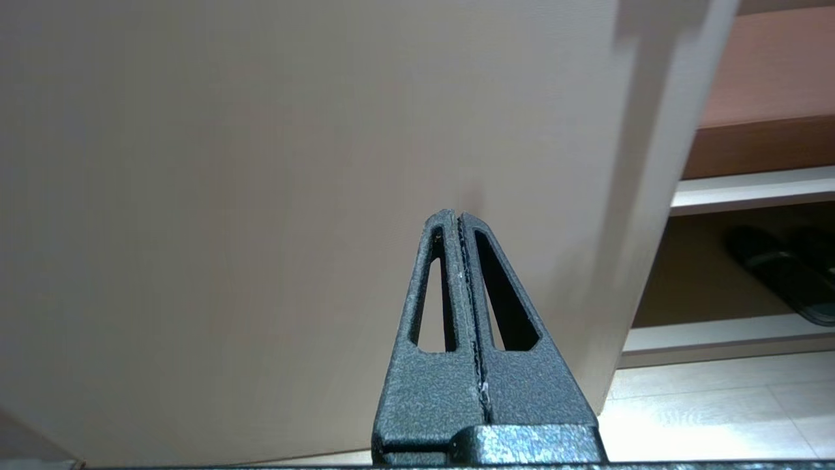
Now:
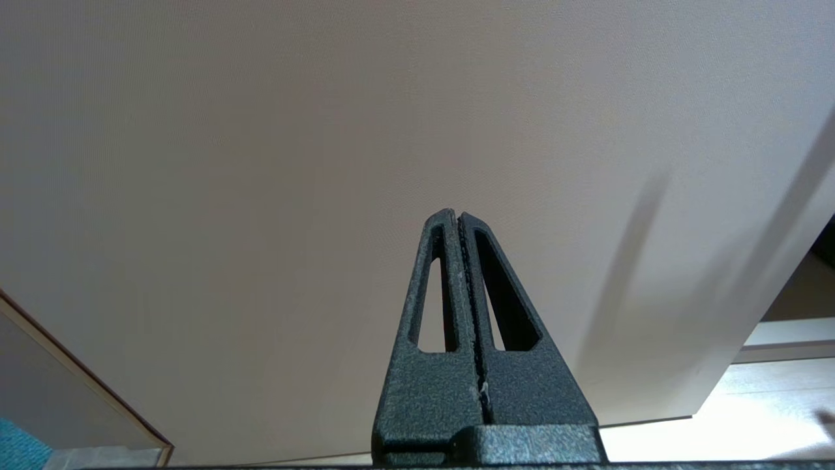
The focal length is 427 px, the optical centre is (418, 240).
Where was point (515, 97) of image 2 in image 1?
[310, 114]
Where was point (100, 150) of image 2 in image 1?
out of view
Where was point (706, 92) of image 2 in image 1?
[494, 106]
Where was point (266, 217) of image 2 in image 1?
[108, 229]
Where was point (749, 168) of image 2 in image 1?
[563, 178]
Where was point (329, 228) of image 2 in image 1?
[172, 239]
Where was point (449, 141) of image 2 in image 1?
[260, 157]
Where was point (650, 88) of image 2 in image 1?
[438, 103]
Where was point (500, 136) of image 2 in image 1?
[307, 151]
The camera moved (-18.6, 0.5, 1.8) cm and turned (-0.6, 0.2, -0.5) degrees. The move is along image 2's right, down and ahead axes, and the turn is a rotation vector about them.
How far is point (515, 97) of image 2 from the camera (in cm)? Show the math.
In image 1: (310, 114)
Lens distortion: small
Corrected for the turn = (310, 114) rotated by (0.6, -0.2, 0.5) degrees = (309, 108)
Shift in x = 309 - 515 = -206 px
Pixels from centre = 309 - 418 = -109 px
Depth = (focal length · move right - pixels from centre · move ahead) / shift = (427 · (-18.6) - (-109) · 1.8) / (-206) = (-7942.2 - (-196.2)) / (-206) = -7746 / (-206) = 37.6 cm
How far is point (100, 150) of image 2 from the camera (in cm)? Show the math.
In image 1: out of view, so can't triangulate
Depth ≈ 39.6 cm
